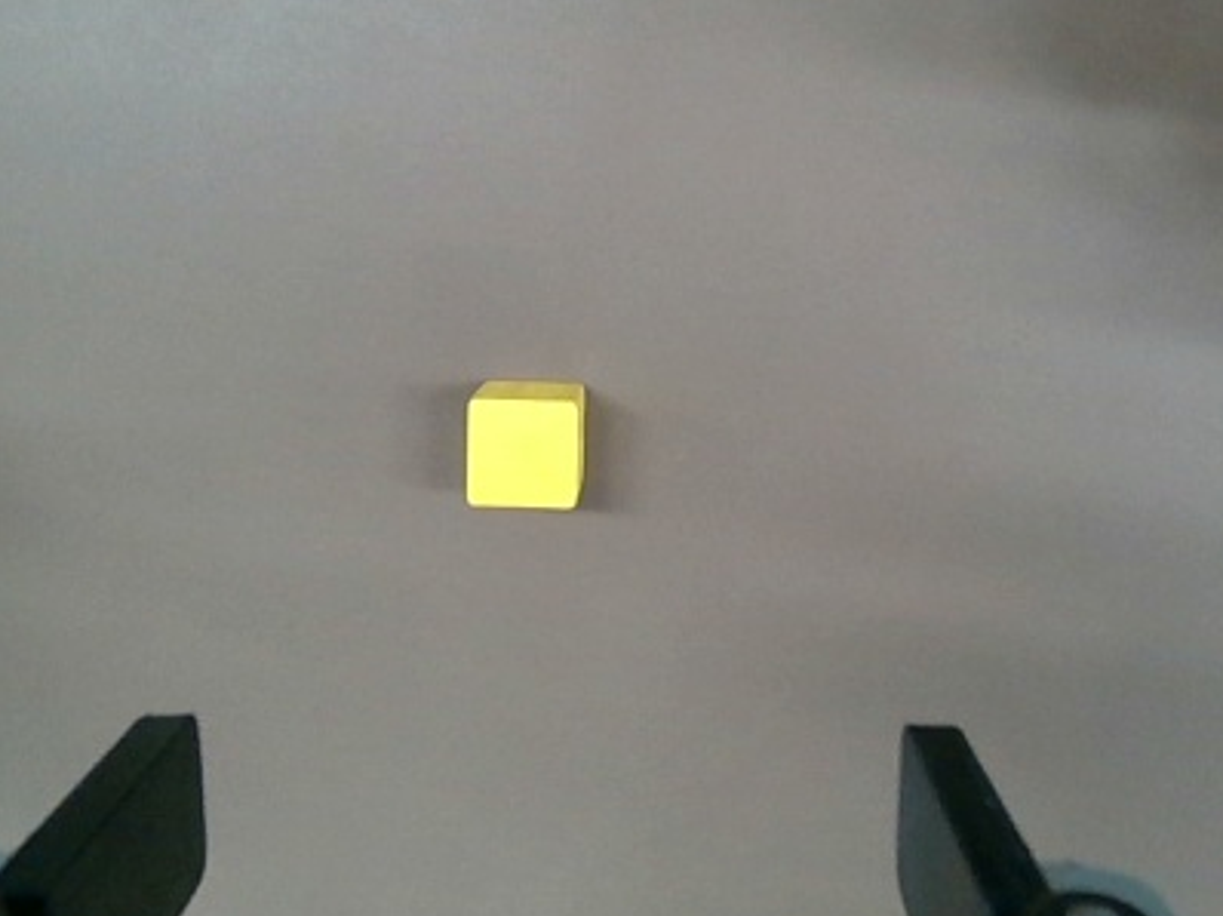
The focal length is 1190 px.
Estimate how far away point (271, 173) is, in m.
0.57
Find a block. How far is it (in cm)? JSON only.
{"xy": [526, 447], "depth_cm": 53.1}
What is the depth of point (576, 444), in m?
0.53
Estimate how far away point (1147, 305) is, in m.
0.57
